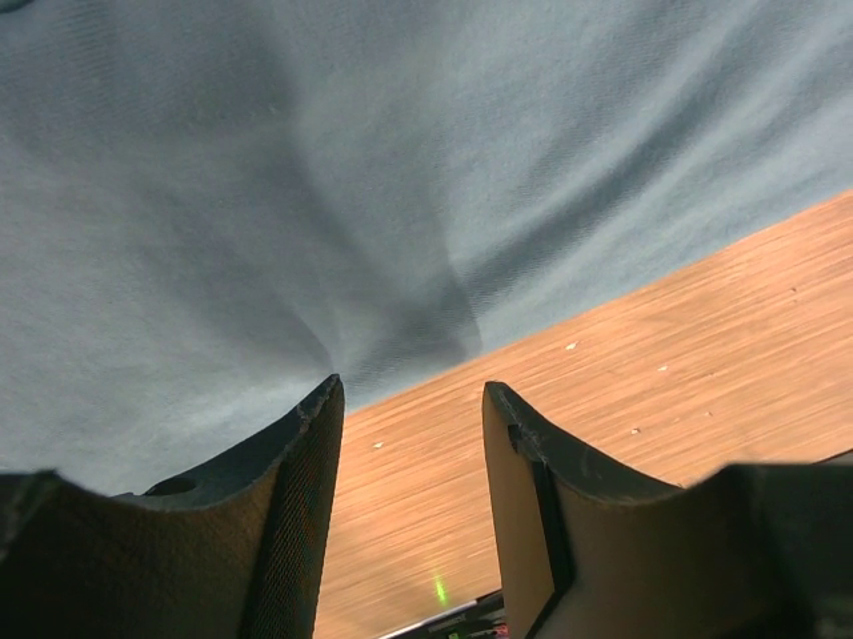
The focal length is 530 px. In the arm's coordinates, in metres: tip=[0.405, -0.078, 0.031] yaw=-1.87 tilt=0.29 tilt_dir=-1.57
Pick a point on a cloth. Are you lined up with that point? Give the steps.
Cloth: at (261, 196)
Spot straight below the gripper: (400, 342)
Gap right in the image ~ -0.030 m
Gap up in the image ~ 0.059 m
Image right, in the arm's axes = (cos(yaw), sin(yaw)) = (cos(-1.87), sin(-1.87)) = (-0.295, -0.956)
Image up, in the arm's axes = (-sin(yaw), cos(yaw)) = (0.956, -0.295)
Move = gap right * image right + gap up * image up = -0.030 * (-0.295, -0.956) + 0.059 * (0.956, -0.295) = (0.065, 0.011) m
New position = tip + move = (0.405, -0.078) + (0.065, 0.011) = (0.470, -0.067) m
Length of the move = sqrt(0.065**2 + 0.011**2) = 0.066 m
Lined up (within 0.02 m)? 0.066 >= 0.02, so no
